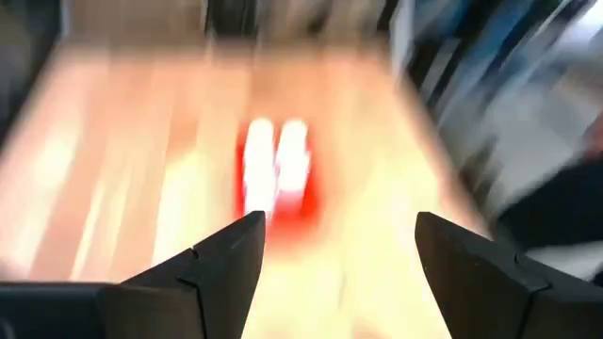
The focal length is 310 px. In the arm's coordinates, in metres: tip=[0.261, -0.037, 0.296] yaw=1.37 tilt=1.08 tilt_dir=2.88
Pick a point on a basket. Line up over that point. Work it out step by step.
Basket: pixel (277, 179)
Going straight down, the gripper lands: below the image
Offset right in the image: about -0.024 m
Offset up in the image: about 0.235 m
Image right, in the arm's axes = (cos(yaw), sin(yaw)) = (cos(1.37), sin(1.37)) = (0.199, 0.980)
Image up, in the arm's axes = (-sin(yaw), cos(yaw)) = (-0.980, 0.199)
Move = offset right * image right + offset up * image up = -0.024 * (0.199, 0.980) + 0.235 * (-0.980, 0.199) = (-0.235, 0.023) m
Goal = tip + move = (0.261, -0.037) + (-0.235, 0.023) = (0.026, -0.014) m
Length of the move = sqrt((-0.235)^2 + 0.023^2) = 0.236 m
Lined up to begin with (within 0.02 m)? 0.236 >= 0.02, so no
